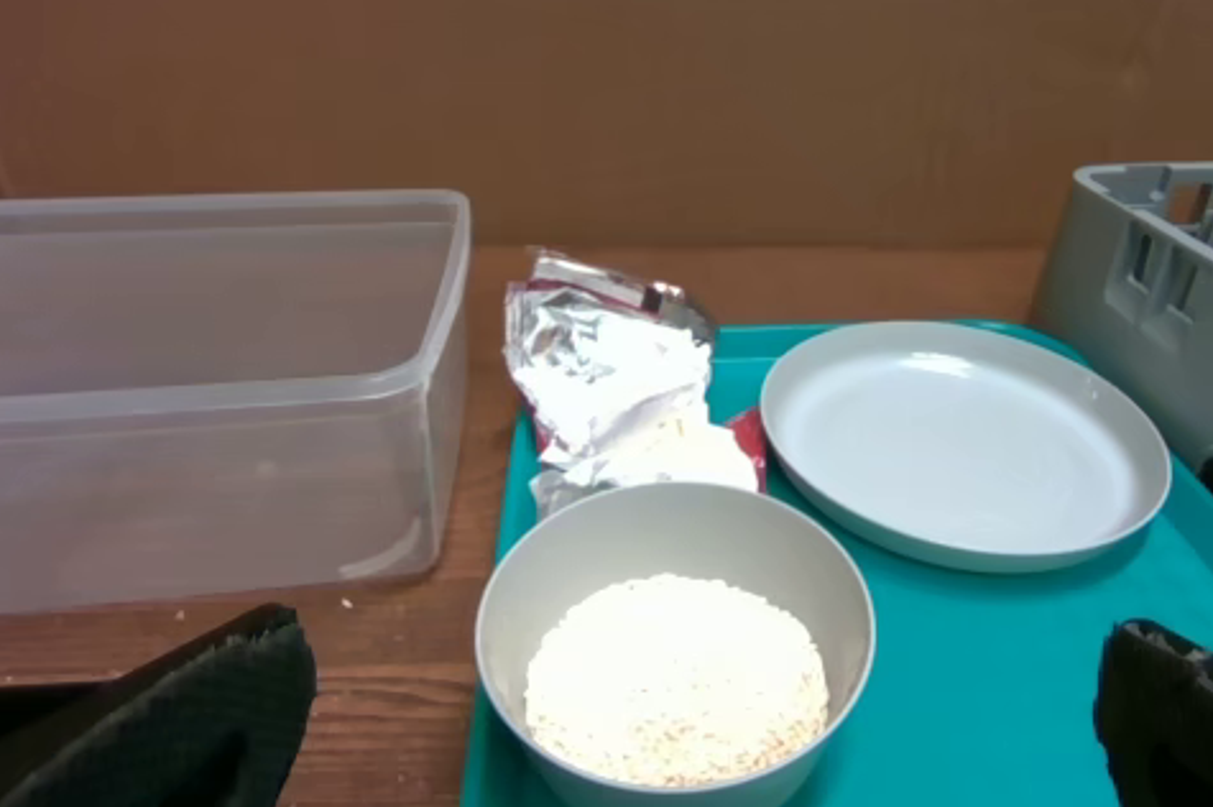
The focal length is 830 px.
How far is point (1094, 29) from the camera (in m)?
0.565
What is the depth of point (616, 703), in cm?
25.9
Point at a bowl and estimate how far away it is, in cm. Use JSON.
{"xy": [685, 529], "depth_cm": 30.3}
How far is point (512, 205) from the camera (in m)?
0.610
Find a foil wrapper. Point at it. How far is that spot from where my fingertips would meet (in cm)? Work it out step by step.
Where the fingertips would meet: at (701, 651), depth ≈ 9.5 cm
Foil wrapper: at (611, 333), depth ≈ 39.0 cm
Ahead = object depth - fingertip depth = 39.0 - 9.5 = 29.5 cm
Right of the fingertips ≈ -4.5 cm
Down from the fingertips ≈ -4.5 cm
Straight-line distance = √(ahead² + right² + down²) = √(29.5² + (-4.5)² + (-4.5)²) = 30.2 cm
